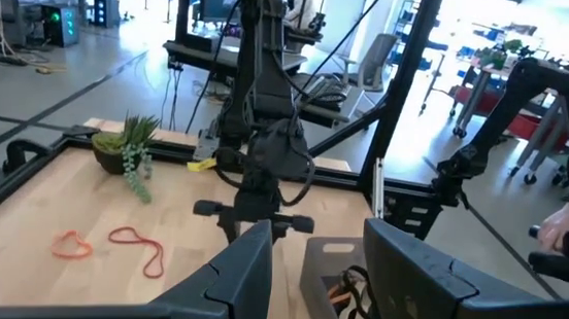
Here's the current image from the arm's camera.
Between pixel (164, 141) and pixel (102, 93), the nearer to the camera turns out to be pixel (164, 141).
Pixel (90, 90) lies at a distance from pixel (495, 248) of about 3.72 metres.
Pixel (383, 45) and pixel (562, 284) are 2.60 metres apart.
